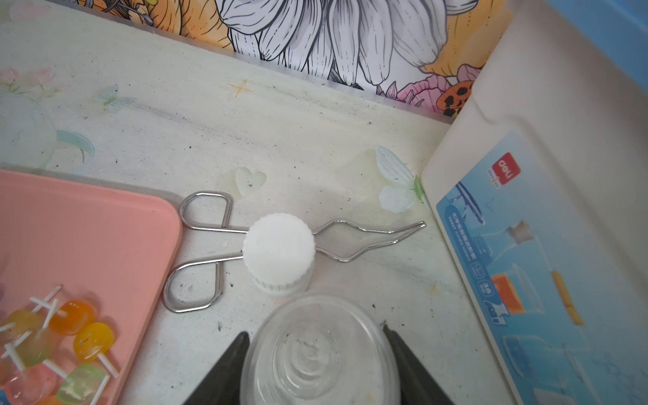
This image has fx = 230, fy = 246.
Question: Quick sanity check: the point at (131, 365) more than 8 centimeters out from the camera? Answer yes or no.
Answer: yes

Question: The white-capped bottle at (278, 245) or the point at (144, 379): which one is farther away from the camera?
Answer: the point at (144, 379)

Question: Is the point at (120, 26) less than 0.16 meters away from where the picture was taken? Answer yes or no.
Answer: no

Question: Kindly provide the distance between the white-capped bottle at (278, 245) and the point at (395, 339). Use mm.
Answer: 74 millimeters

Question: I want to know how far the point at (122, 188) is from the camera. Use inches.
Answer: 8.9 inches

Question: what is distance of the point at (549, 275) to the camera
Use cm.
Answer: 13.3 centimeters

